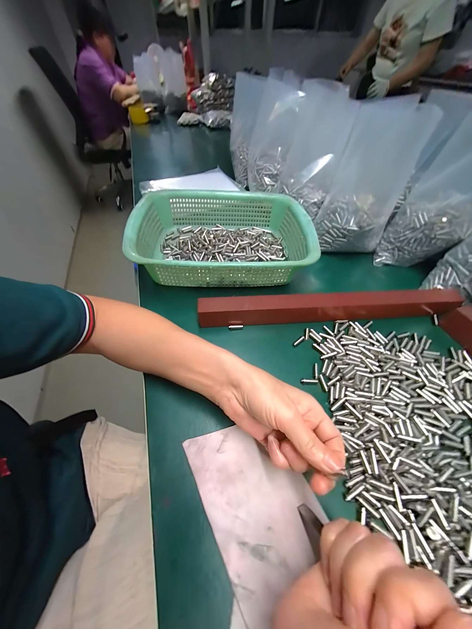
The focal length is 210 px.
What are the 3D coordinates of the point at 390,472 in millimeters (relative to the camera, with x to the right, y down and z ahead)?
(147, 151, 197)

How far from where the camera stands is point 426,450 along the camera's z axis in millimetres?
206

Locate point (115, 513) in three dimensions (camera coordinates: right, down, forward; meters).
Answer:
(-0.156, 0.259, 0.268)

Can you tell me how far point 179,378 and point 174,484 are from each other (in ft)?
0.317

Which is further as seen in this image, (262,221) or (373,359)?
(262,221)

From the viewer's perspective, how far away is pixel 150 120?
1.055 meters

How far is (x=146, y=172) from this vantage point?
0.731 m

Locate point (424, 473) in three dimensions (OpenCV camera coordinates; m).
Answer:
(0.181, 0.152, 0.198)

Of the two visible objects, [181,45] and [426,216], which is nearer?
[426,216]

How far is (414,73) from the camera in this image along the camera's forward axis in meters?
1.140

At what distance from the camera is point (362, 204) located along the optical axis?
1.252 feet

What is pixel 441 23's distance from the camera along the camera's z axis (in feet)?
3.190

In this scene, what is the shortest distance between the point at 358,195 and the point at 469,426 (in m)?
0.400

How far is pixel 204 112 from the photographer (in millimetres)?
1046

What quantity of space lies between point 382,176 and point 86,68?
1.880m

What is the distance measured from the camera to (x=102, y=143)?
1.591 metres

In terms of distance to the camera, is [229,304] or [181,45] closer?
[229,304]

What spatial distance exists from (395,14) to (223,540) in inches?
81.42

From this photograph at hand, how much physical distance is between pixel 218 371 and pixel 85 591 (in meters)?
0.269

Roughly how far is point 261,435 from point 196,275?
0.757 feet

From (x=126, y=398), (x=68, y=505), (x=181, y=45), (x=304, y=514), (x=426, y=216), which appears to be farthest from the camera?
(x=181, y=45)

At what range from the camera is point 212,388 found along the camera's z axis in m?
0.201

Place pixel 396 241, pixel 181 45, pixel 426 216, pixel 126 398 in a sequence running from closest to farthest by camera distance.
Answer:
pixel 426 216 < pixel 396 241 < pixel 126 398 < pixel 181 45
